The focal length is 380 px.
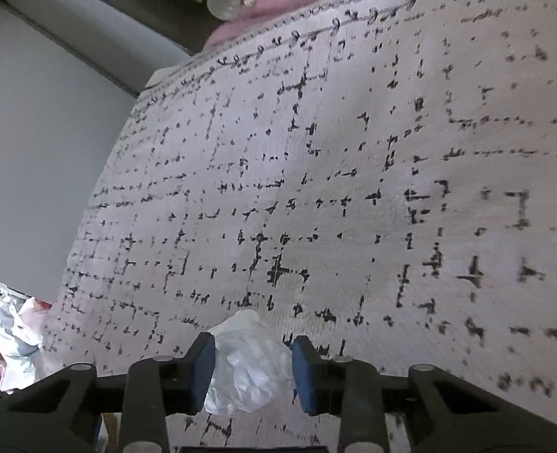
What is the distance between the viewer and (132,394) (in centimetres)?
7.1

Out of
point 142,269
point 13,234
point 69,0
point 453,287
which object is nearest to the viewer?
point 453,287

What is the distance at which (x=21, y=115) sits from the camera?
1.09 m

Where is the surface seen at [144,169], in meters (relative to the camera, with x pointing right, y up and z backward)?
(-0.145, 0.064, -0.393)

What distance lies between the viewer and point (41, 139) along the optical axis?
3.807 feet

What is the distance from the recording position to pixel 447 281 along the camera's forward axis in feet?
0.49

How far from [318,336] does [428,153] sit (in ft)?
0.36

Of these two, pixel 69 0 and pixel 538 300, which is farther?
pixel 69 0

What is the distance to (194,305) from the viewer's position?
0.26m

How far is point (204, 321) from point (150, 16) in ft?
1.67

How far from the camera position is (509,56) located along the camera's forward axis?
16.9cm

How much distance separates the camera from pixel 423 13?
225 mm

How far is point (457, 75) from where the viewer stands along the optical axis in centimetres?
18.9

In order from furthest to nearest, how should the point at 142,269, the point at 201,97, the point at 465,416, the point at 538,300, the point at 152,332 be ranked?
the point at 201,97, the point at 142,269, the point at 152,332, the point at 538,300, the point at 465,416

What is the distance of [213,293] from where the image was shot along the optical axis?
0.25 metres

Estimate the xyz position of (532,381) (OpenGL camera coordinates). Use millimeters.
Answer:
(95, -54, -107)

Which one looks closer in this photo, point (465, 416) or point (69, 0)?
point (465, 416)

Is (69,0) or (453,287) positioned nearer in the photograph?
(453,287)

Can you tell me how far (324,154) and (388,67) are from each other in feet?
0.25

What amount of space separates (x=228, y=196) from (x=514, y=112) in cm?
20.5

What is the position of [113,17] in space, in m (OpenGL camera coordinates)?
(-0.530, 0.704, -1.032)

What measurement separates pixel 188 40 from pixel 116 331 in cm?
46.0

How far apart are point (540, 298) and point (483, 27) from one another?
0.547 feet
